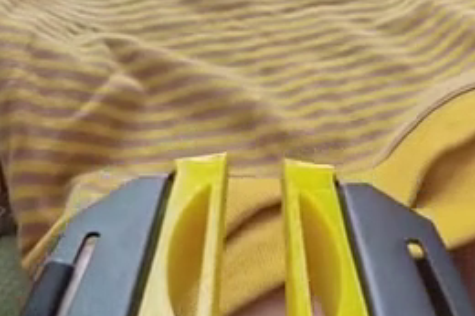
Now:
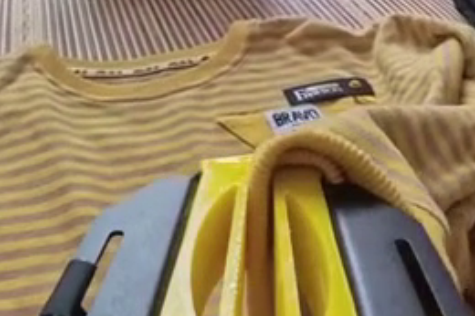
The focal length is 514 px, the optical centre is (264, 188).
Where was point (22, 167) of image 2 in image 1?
out of view
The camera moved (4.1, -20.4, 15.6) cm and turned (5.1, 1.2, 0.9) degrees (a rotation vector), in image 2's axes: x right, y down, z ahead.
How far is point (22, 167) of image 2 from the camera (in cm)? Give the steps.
In image 1: out of view, so can't triangulate
Depth by eye ≈ 51.1 cm
